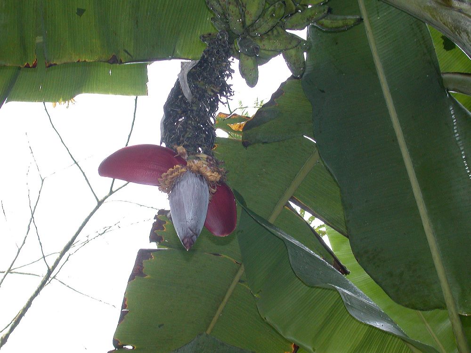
Q1. Please report the distance between the lens and the withered flower cluster at (x=202, y=101).
A1. approx. 3.7 feet

Q2. Distance of the large green leaf at (x=287, y=127) relative to the withered flower cluster at (x=202, y=101)?
A2. approx. 1.5 feet

Q3. What's the camera depth reading for the leaf midrib at (x=270, y=219)?
A3. approx. 5.1 feet

Q4. Give me the range from the camera to the green banana fruit at (x=278, y=40).
A4. approx. 4.1 feet

Q5. Quick one: the large green leaf at (x=287, y=127) or the spot at pixel (x=366, y=217), which is farther out from the camera?
A5. the large green leaf at (x=287, y=127)

Q6. Report the point-to-point distance between the spot at pixel (x=64, y=53) and the green banana fruit at (x=278, y=40).
A6. approx. 1.6 feet

Q7. How far away from the viewer does the spot at pixel (x=374, y=164) sit?
A7. approx. 4.4 feet

Q8. What's the z-distance of the spot at pixel (x=64, y=53) from the camera?
A8. approx. 4.6 feet

